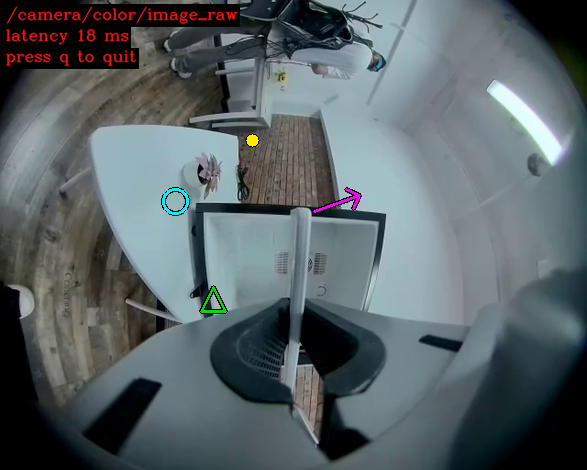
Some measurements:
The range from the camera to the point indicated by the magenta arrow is 43.0 in.
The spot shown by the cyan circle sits 8.9 in from the camera.
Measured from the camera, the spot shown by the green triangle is 11.8 in away.
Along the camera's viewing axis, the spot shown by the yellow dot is 53.8 in out.
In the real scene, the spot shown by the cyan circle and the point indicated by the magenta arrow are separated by 47.5 in, point to point.
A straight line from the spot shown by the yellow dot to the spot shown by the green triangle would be 64.5 in long.
